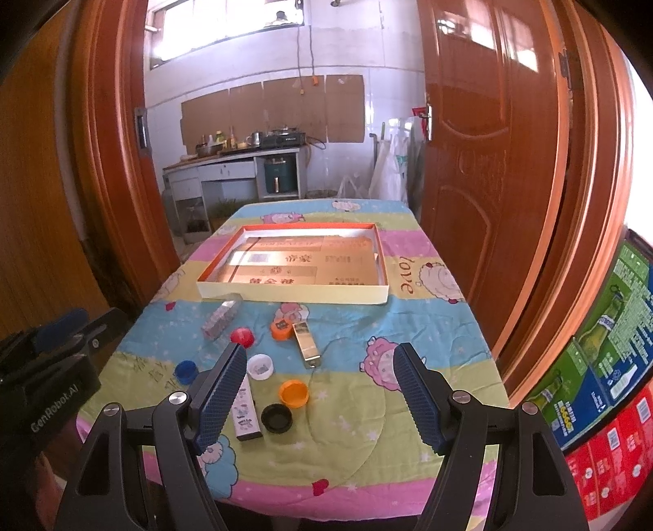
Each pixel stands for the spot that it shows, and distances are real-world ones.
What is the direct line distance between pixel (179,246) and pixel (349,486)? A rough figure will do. 2.43 m.
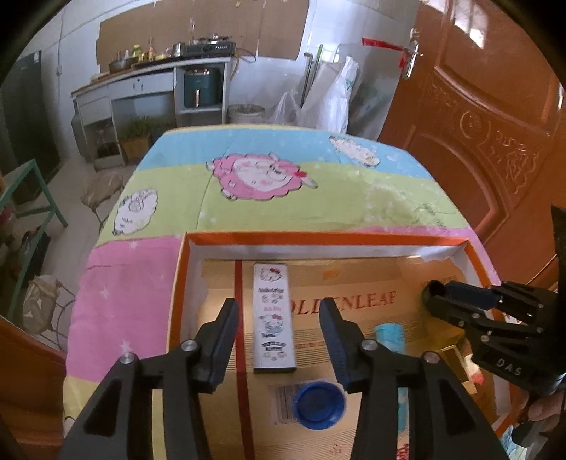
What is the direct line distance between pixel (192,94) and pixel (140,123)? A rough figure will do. 0.53 m.
